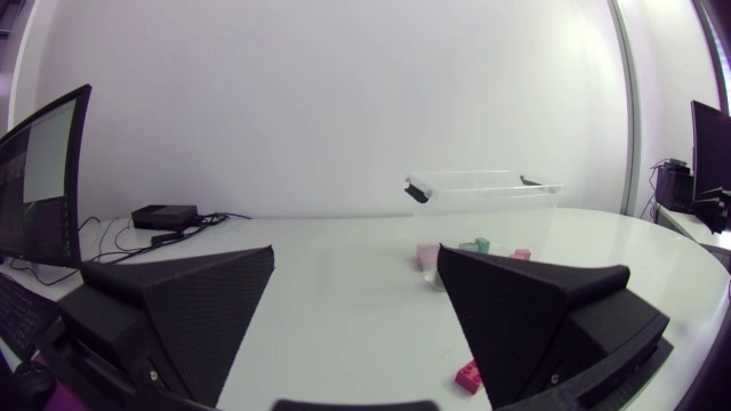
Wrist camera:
**The spot at pixel (335, 380) is how far from the camera?**
approx. 226 mm

**Work out how far the spot at pixel (197, 102) is from the camera's viewpoint.**
approx. 721 mm

**what is distance between the spot at pixel (197, 102) and the spot at pixel (246, 119)**
approx. 205 mm

**What's the depth to the spot at pixel (246, 119)?**
approx. 740 mm

**Which is farther away in this picture, the spot at pixel (206, 78) or the spot at pixel (231, 264)?**
the spot at pixel (206, 78)

**Which is nearest the camera out of the spot at pixel (270, 303) and the spot at pixel (374, 176)?**
the spot at pixel (270, 303)

**How distant is the spot at pixel (270, 303) from the spot at pixel (206, 78)?**
approx. 734 mm

**Straight-line distance, the spot at pixel (374, 176) to the spot at pixel (231, 264)?**
approx. 725 mm

